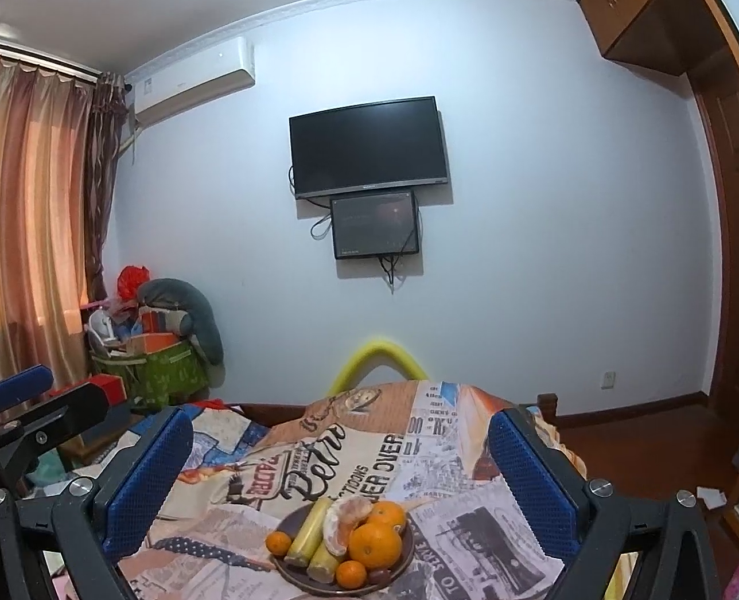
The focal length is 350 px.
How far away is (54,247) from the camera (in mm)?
1343

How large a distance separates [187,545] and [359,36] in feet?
6.993

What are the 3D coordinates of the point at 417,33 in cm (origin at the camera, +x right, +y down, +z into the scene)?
(28.8, -141.2, 148.6)

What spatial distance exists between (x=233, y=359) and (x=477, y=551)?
174.9 cm

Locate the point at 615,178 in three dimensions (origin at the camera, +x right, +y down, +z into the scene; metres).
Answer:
(1.287, -0.636, 1.436)

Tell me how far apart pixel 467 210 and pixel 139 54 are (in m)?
2.300

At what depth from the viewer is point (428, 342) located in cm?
169.8

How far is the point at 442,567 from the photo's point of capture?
0.345 metres

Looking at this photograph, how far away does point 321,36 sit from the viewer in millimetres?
1559

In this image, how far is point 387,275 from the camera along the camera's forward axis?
1689mm

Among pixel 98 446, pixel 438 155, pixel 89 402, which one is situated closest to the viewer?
pixel 89 402

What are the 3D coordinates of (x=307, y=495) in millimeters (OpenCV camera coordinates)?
(-100, 329, 528)

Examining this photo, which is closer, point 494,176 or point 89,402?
point 89,402

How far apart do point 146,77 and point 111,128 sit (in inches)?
17.35

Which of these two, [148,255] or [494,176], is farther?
[148,255]

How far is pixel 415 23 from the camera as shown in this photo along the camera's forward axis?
147.8 cm

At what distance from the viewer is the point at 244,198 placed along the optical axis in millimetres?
1748

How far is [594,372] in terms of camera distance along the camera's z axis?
1588 mm

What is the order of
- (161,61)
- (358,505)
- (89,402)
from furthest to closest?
1. (161,61)
2. (358,505)
3. (89,402)

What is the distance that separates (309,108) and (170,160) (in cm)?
92.0

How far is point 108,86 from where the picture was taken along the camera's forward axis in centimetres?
155.0

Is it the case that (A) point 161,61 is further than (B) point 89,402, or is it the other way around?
(A) point 161,61

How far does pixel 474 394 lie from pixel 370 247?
913 mm
